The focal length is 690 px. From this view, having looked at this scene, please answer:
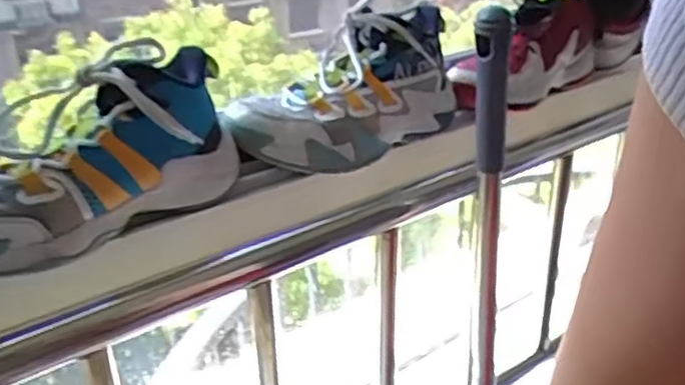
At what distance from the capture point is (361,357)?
1048 millimetres

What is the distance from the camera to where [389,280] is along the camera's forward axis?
0.65 meters

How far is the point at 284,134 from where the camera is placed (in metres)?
0.59

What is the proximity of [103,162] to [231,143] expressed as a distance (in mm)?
129

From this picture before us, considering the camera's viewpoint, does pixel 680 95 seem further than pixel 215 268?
No

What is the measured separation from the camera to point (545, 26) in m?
0.74

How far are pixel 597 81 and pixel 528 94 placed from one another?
0.502 feet

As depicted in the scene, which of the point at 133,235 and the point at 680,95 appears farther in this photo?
the point at 133,235

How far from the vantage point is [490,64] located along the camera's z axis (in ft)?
1.73

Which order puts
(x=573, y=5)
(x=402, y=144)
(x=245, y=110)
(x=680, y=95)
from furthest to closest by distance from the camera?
(x=573, y=5), (x=402, y=144), (x=245, y=110), (x=680, y=95)

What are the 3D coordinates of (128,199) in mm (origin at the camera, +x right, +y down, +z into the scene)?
(-156, 5, 516)

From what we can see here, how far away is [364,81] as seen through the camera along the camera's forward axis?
2.010 ft

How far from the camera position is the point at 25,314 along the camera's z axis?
0.50m

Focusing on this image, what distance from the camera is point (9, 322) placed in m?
0.49

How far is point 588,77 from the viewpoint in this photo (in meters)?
0.82

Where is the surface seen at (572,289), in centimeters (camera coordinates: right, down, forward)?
(35.2, 14.9, 104.8)

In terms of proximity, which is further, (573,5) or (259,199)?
(573,5)

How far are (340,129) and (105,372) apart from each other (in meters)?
0.27

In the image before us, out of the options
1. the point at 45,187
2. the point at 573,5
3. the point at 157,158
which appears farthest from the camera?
the point at 573,5

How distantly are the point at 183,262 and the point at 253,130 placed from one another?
0.402ft

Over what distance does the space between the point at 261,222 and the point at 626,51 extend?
532 millimetres

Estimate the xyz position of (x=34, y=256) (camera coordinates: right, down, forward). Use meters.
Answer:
(-0.199, 0.041, 0.461)
